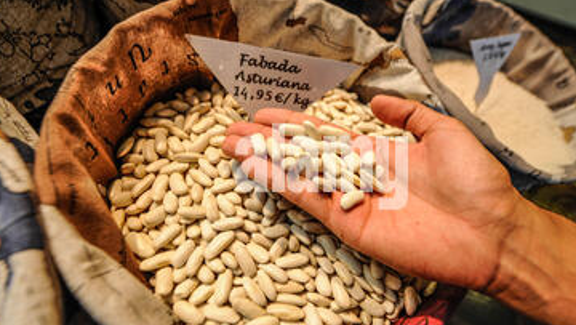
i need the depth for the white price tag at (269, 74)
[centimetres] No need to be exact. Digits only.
33

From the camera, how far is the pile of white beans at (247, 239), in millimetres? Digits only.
324

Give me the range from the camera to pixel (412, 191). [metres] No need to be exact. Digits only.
0.35

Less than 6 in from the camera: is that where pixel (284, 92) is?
no

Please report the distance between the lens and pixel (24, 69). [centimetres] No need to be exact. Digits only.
33

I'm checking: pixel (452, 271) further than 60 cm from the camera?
no

